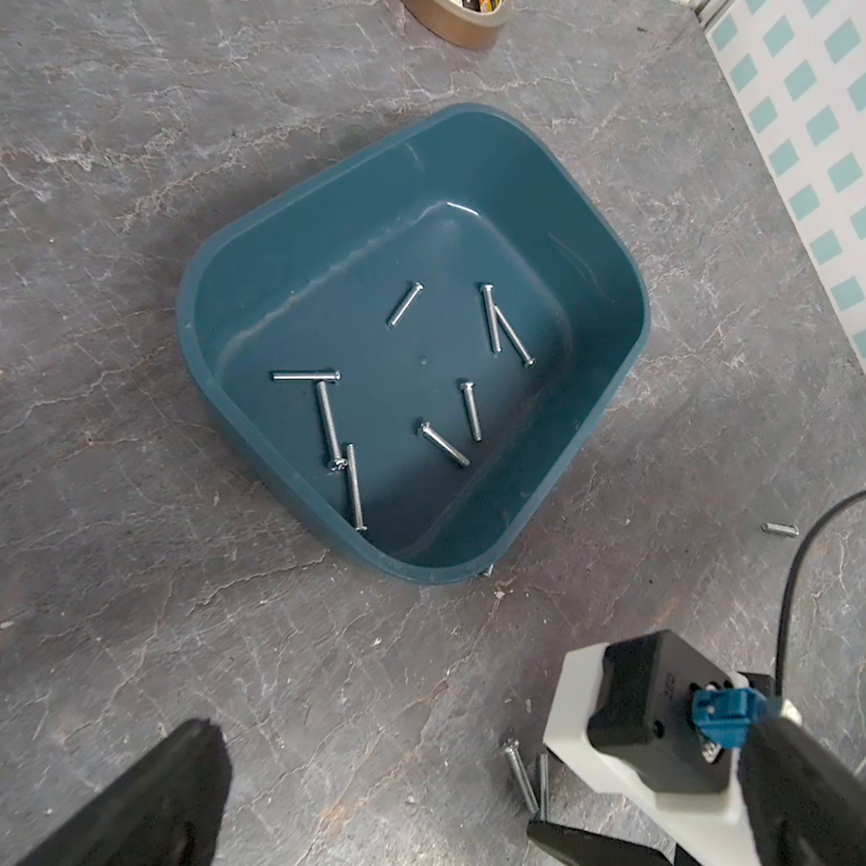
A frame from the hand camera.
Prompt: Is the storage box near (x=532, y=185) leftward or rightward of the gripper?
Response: right

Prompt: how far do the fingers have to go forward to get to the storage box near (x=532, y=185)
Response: 12.0 inches

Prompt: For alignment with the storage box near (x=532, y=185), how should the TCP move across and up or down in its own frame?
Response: right: 1.4 inches, up: 2.8 inches

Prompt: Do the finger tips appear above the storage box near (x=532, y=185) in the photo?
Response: no

